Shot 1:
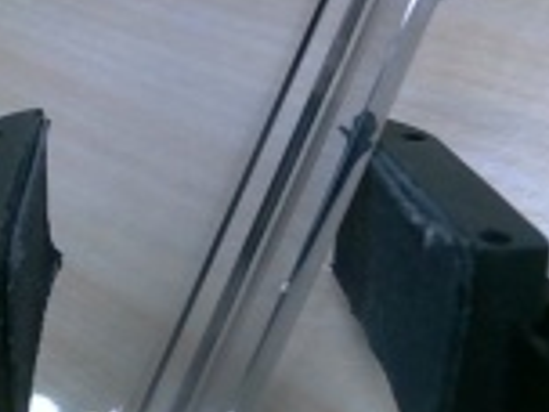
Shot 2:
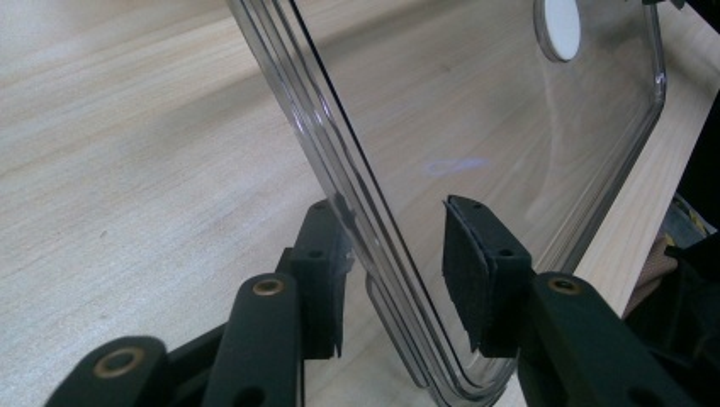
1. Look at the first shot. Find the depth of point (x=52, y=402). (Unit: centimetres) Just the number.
11.5
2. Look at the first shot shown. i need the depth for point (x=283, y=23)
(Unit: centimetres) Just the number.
11.0
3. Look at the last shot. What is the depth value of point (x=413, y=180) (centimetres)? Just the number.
16.7
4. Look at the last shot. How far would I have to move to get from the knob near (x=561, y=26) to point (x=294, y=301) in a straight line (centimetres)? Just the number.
29.2
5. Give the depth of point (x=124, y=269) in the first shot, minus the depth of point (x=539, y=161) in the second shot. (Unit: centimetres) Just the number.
-9.3
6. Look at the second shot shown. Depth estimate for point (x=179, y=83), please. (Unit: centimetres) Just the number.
14.3
